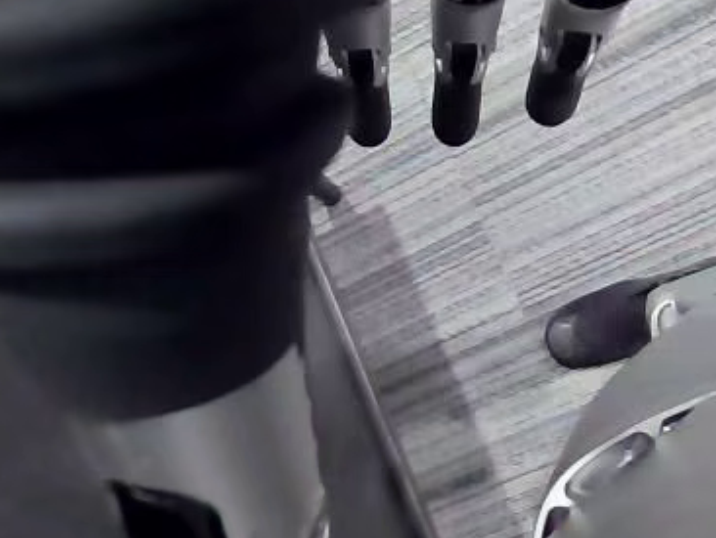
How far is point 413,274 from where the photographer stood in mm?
683

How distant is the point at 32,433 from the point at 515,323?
1.716ft

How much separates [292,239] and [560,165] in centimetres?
62.2

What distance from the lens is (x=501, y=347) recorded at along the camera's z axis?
63.7 cm

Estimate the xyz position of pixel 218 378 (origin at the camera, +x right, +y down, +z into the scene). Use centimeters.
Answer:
(-1.5, 1.2, 6.6)

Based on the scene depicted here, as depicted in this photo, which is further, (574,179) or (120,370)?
(574,179)

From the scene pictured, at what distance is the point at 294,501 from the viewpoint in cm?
8.0

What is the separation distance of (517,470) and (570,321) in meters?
0.169

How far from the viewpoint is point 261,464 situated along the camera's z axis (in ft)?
0.243

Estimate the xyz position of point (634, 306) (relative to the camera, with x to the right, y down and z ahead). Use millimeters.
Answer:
(262, 35, 545)

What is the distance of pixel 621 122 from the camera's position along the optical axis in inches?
24.13

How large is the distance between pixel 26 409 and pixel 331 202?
562 millimetres

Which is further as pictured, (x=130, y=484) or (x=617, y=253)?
(x=617, y=253)

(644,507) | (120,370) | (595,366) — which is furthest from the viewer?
(595,366)

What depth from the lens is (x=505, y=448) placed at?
24.51 inches

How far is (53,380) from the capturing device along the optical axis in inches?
2.52

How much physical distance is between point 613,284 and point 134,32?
0.615m

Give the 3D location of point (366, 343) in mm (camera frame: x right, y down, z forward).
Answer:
(11, 86, 695)

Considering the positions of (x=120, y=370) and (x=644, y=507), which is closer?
(x=120, y=370)

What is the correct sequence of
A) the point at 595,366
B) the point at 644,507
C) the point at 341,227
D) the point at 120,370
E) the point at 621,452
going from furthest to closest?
1. the point at 341,227
2. the point at 595,366
3. the point at 621,452
4. the point at 644,507
5. the point at 120,370

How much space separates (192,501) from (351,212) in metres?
0.657

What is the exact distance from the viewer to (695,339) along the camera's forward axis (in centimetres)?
21.4

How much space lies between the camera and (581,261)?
0.615 meters
